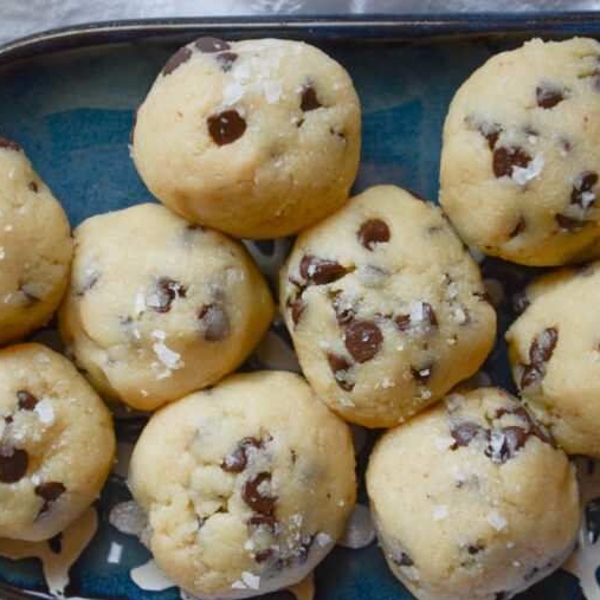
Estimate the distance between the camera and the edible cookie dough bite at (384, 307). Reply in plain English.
Approximately 9.7 in.
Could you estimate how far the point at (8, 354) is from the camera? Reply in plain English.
About 10.0 in.
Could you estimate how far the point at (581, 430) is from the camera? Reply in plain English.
About 9.8 in from the camera.
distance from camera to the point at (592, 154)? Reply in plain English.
The depth is 9.5 in.
